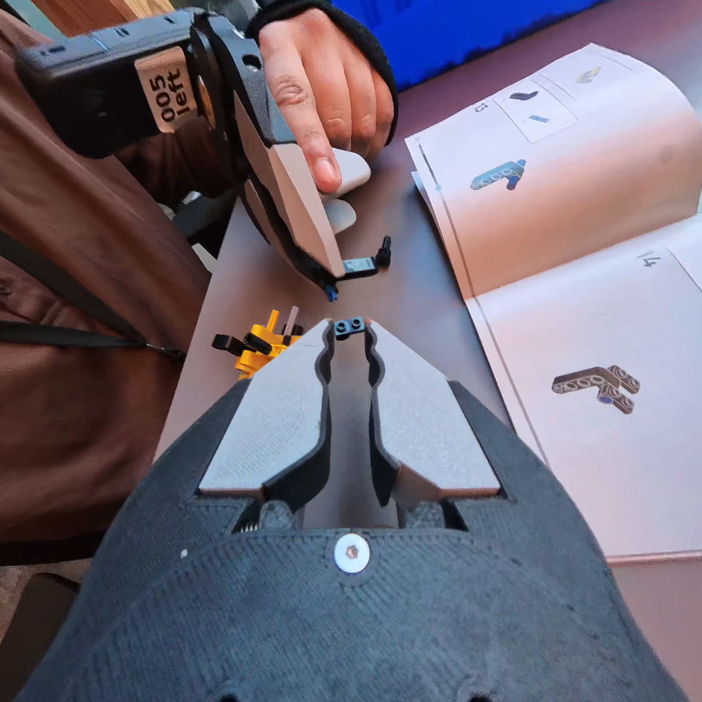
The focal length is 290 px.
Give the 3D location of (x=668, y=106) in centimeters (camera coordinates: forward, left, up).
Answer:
(11.9, -12.8, 9.9)

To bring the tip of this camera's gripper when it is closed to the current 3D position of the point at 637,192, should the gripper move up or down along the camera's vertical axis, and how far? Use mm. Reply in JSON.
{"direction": "up", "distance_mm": 54}

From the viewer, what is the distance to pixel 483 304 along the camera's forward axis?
0.508 feet

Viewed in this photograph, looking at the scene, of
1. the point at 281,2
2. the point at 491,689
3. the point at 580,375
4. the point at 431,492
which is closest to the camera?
the point at 491,689

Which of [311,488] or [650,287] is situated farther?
[650,287]

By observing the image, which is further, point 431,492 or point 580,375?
point 580,375

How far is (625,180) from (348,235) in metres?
0.158

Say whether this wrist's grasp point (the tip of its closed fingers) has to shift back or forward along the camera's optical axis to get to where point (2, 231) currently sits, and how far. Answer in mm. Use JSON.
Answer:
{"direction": "forward", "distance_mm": 64}

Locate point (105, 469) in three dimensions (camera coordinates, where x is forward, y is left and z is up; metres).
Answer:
(0.260, 0.217, -0.105)

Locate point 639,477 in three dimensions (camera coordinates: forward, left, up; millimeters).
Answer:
(106, -104, -45)

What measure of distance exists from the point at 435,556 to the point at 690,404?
0.407 feet

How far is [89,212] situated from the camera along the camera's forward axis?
262 mm

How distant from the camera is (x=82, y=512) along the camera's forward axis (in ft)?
0.832

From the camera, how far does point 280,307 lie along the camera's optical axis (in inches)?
9.11

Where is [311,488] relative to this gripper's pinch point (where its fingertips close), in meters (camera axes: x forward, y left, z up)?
(-0.080, 0.009, -0.048)

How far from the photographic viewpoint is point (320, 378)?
0.095 metres

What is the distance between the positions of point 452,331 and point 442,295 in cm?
2.5

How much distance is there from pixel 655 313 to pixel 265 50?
22.3 centimetres

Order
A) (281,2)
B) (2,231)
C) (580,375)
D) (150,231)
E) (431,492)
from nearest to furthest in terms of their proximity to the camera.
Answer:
(431,492) < (580,375) < (281,2) < (2,231) < (150,231)

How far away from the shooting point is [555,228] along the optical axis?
13.8 centimetres

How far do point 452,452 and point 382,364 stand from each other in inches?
1.55

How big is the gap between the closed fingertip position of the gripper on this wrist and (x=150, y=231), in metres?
0.273

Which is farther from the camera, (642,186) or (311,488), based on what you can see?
(642,186)

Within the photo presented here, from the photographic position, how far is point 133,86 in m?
0.162

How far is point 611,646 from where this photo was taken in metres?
0.044

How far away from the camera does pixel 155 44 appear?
0.158 m

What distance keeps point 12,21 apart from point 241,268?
0.274 meters
